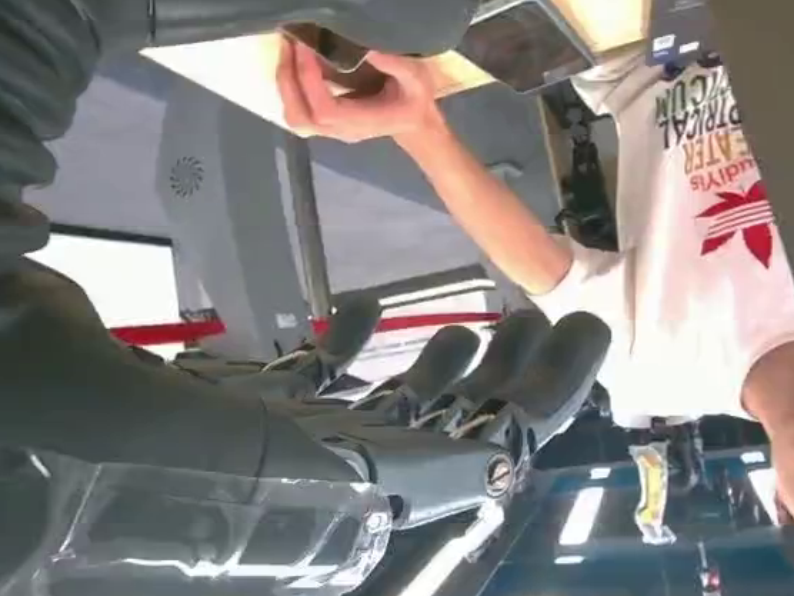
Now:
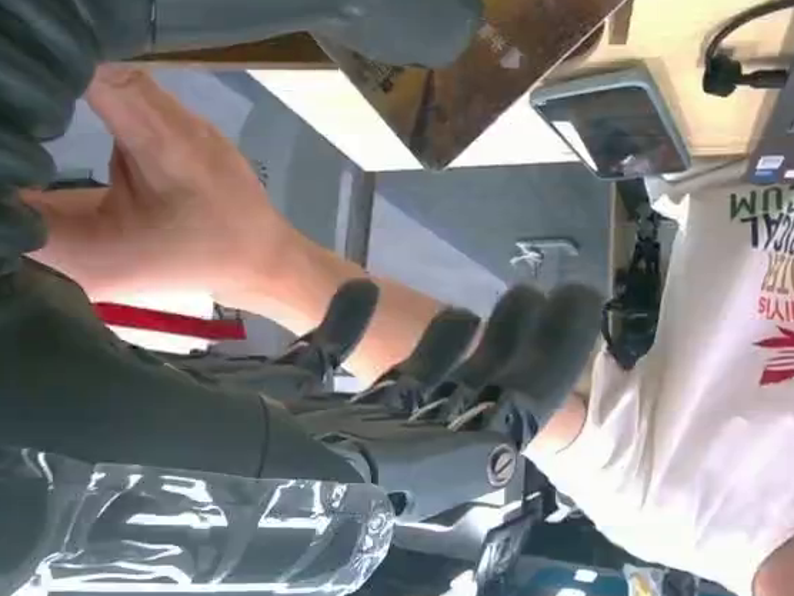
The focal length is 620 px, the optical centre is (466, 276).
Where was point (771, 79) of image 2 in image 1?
out of view
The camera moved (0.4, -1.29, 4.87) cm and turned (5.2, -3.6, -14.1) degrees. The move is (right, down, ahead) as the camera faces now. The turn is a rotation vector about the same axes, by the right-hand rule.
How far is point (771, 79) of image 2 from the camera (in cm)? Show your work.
Match in image 1: out of view, so can't triangulate
Depth ≈ 36.9 cm
